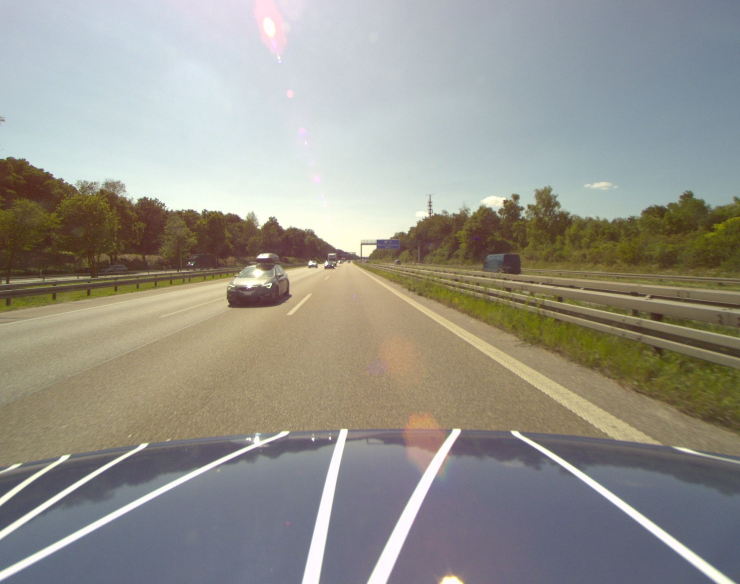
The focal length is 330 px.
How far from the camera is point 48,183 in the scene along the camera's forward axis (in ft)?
173

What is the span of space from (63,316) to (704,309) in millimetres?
16862

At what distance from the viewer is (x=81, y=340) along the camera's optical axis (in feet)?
23.4

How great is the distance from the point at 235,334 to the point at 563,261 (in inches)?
2104

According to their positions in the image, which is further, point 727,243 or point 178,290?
point 727,243

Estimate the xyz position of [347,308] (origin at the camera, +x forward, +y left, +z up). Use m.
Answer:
(11.00, 0.81, -0.52)

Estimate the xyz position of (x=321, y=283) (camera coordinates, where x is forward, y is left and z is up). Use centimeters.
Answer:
(2285, 351, 61)

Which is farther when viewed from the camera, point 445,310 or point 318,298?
point 318,298

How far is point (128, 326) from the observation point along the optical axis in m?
8.65

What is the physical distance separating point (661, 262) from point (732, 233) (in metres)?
5.55

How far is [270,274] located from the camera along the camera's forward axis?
44.0 ft

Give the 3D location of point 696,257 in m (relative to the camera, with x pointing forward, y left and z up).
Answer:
(32.19, -28.97, 3.25)

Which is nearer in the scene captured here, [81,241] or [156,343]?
[156,343]

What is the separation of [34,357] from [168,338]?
2.21 meters

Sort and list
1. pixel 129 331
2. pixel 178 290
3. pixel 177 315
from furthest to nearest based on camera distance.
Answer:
pixel 178 290, pixel 177 315, pixel 129 331

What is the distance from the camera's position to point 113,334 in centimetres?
767

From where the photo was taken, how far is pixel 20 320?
9819mm

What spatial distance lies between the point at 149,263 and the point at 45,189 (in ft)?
71.4

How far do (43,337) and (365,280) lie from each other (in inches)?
729

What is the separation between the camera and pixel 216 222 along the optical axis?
54.0 metres

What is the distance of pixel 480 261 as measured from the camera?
70851mm

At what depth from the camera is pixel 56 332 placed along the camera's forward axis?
7961 millimetres

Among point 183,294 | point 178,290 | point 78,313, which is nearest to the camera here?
point 78,313
